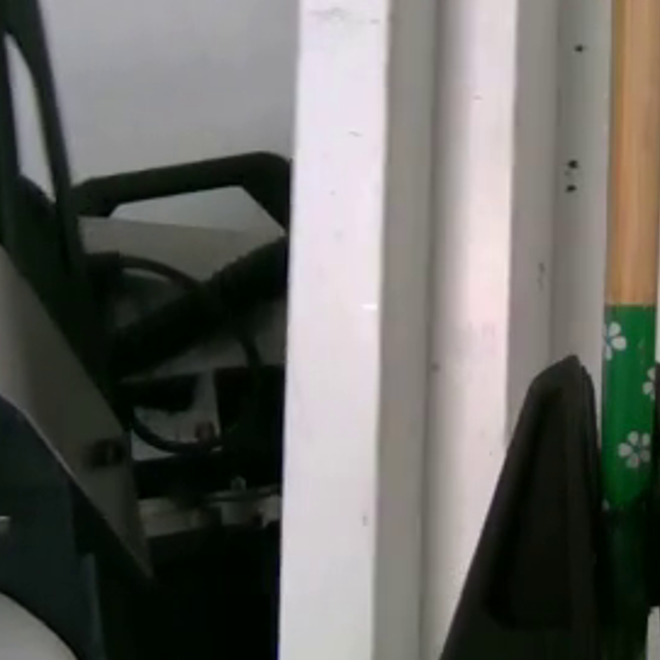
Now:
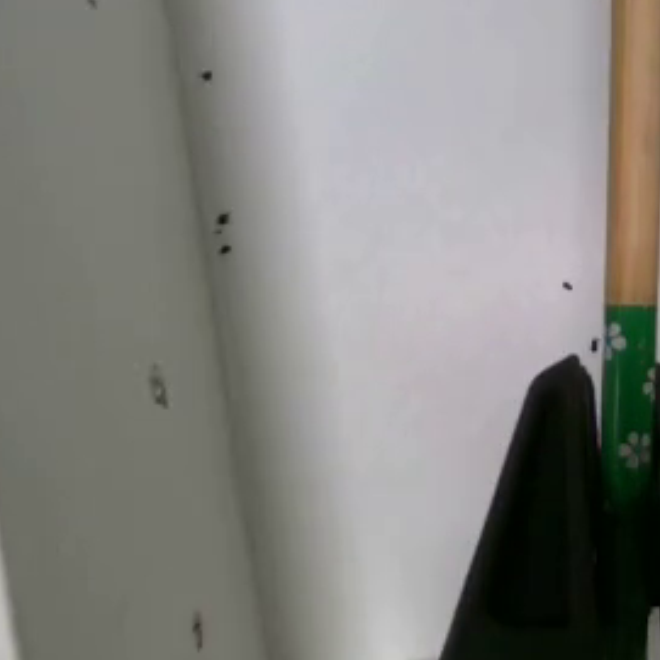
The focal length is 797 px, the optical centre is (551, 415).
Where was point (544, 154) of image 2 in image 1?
out of view
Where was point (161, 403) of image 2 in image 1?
[536, 287]
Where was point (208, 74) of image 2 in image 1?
[580, 47]
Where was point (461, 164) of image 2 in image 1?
out of view
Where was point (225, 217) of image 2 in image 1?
[574, 163]
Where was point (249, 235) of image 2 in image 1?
[589, 180]
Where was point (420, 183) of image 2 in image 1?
out of view
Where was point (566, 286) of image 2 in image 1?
out of view
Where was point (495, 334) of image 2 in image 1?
out of view
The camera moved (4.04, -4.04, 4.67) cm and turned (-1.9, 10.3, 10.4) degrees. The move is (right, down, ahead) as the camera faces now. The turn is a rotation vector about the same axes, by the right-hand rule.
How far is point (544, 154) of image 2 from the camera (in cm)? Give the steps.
In image 1: out of view, so can't triangulate
Estimated depth ≈ 25.8 cm
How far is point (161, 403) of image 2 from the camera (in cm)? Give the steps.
In image 1: (536, 287)
Lens distortion: small
Corrected for the turn = (536, 287) rotated by (1.9, -10.3, -10.4) degrees = (365, 275)
Disparity in x = 365 - 161 = 204 px
Pixels from centre = 365 - 551 = -186 px
Depth = (focal length * move right - pixels from centre * move ahead) / disparity = (797 * 4.04 - (-186) * 4.67) / 204 = (3219.88 - (-868.62)) / 204 = 4088.5 / 204 = 20.0 cm
